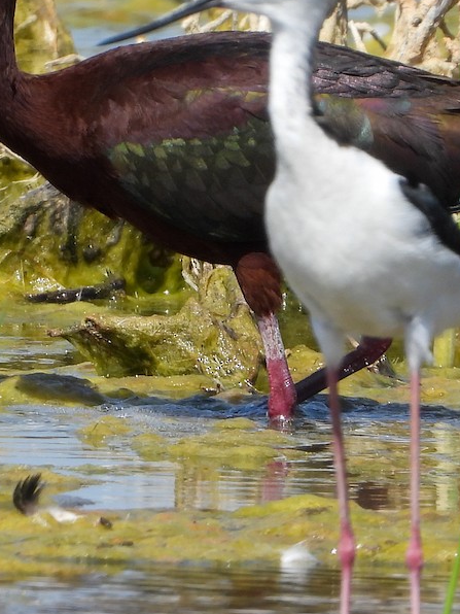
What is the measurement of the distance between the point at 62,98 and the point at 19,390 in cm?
92

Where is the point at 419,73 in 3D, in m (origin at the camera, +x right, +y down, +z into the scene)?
(0.56, -0.69, 13.07)

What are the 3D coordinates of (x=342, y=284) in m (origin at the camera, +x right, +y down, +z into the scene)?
(0.20, -0.04, 7.97)

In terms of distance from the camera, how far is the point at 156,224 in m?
13.6

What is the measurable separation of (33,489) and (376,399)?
3980 millimetres

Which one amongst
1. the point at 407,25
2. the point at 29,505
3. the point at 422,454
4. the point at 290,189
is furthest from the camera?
the point at 407,25

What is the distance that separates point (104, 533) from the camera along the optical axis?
31.2ft

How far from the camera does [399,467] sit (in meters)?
11.5

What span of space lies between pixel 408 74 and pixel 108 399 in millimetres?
1326

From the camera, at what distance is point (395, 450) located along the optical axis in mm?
11973

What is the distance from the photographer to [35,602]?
8.60m

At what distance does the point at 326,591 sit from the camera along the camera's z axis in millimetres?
9003

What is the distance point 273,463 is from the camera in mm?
11635

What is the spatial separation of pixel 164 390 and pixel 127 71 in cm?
98

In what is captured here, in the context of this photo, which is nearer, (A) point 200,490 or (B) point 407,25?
(A) point 200,490

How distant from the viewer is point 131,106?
13.3 metres

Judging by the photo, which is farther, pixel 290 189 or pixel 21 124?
pixel 21 124

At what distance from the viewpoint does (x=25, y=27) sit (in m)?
17.9

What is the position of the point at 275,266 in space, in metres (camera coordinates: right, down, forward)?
(0.14, -0.12, 13.22)

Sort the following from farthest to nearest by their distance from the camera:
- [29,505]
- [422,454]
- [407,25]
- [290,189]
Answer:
[407,25]
[422,454]
[29,505]
[290,189]

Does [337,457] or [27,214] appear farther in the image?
[27,214]

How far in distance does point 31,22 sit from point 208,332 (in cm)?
390

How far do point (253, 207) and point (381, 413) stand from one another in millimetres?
725
